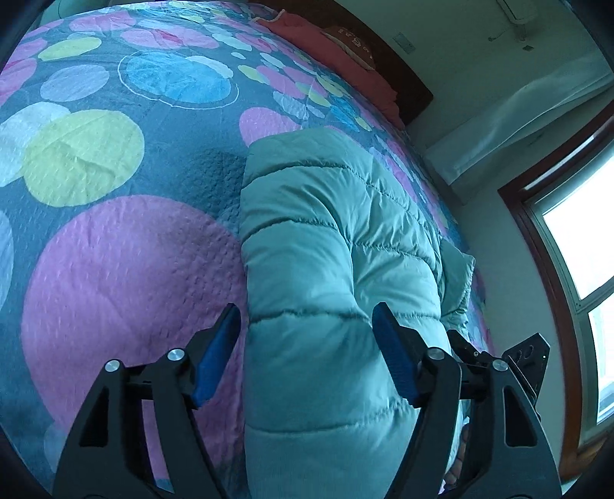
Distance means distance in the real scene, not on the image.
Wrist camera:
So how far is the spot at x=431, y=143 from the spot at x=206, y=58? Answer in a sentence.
It's about 1.568m.
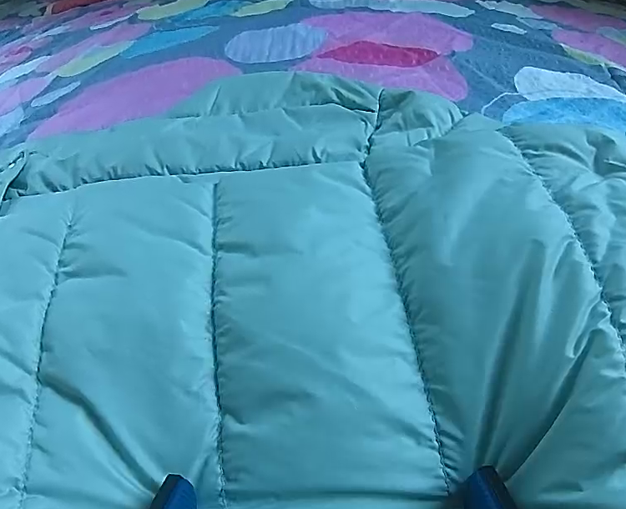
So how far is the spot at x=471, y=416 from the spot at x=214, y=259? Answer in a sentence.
It's about 0.088m.
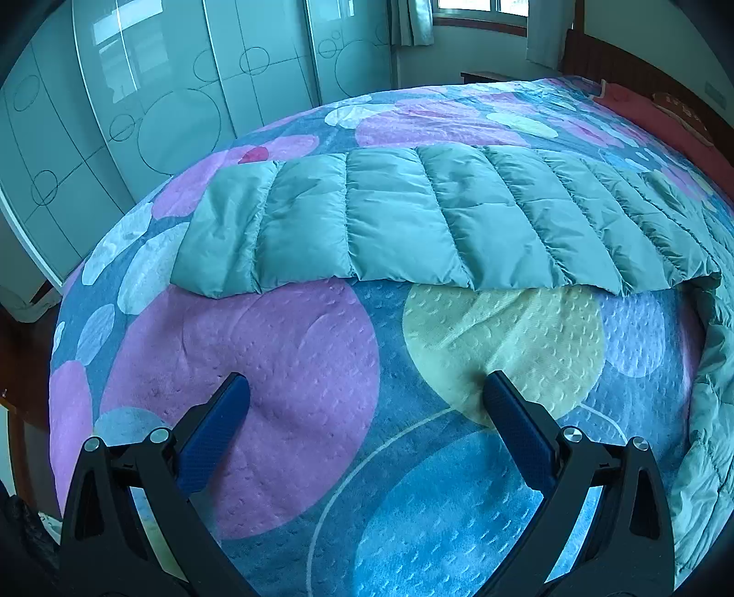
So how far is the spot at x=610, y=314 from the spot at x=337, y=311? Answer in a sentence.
It's about 0.150m.
